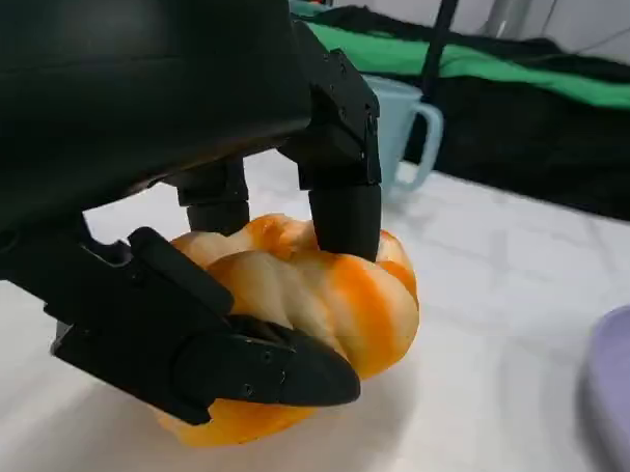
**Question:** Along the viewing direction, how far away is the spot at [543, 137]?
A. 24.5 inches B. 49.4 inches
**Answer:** A.

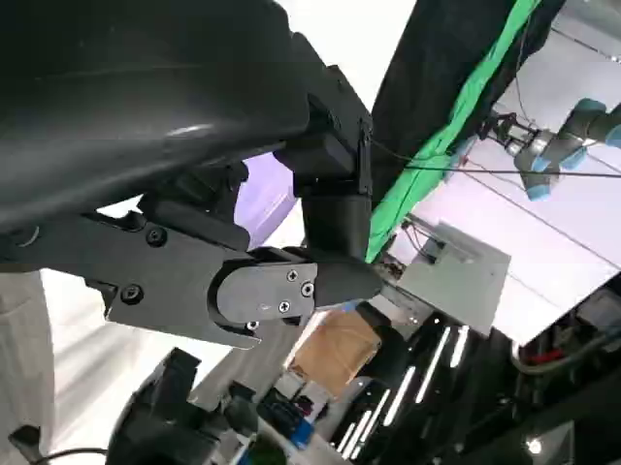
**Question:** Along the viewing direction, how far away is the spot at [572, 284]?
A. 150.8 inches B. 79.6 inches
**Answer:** B.

